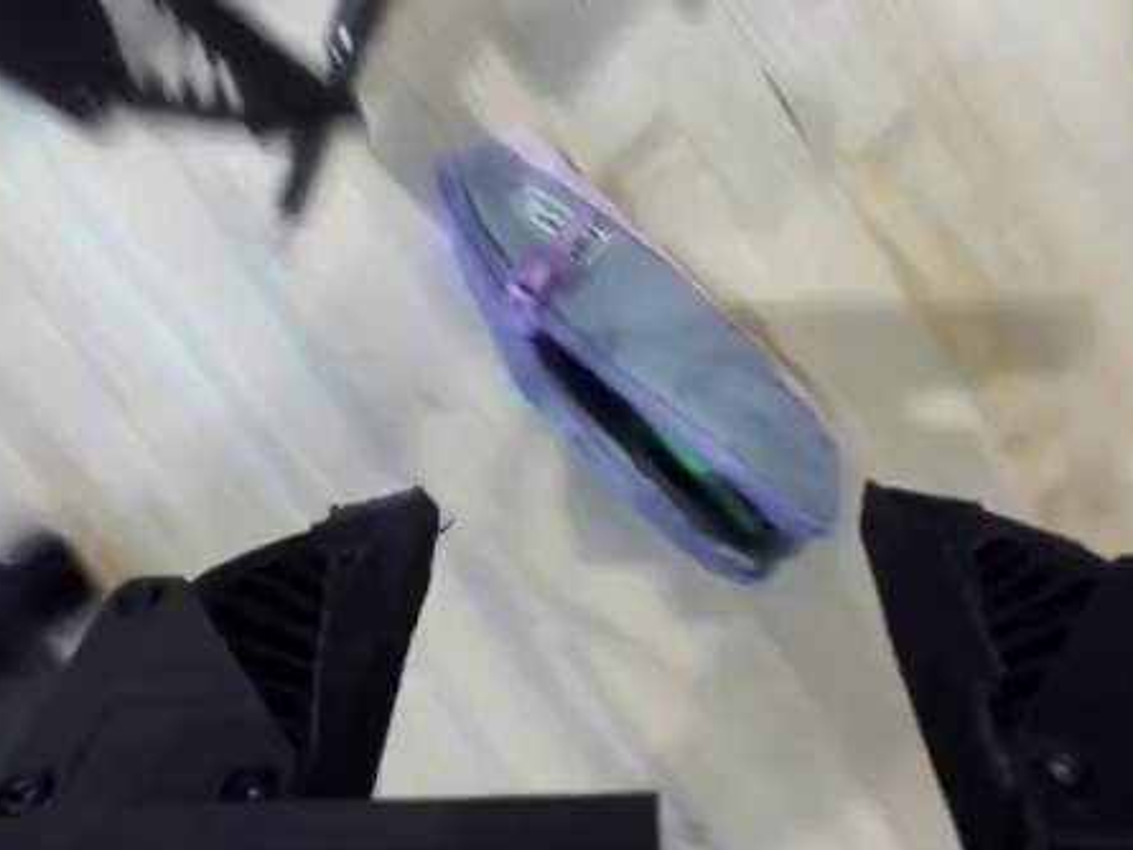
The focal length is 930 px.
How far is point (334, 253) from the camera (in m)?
0.44
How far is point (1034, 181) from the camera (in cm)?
40.9
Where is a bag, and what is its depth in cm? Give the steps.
Pixel: (632, 383)
Edge pixels: (433, 163), (808, 538)
Apparent size = √((808 − 433)² + (538 − 163)²) = 530 px
Real size ≈ 20.8 cm
Distance = focal length × real size ÷ apparent size = 930 × 20.8 ÷ 530 = 36.5 cm
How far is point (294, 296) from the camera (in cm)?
44.5
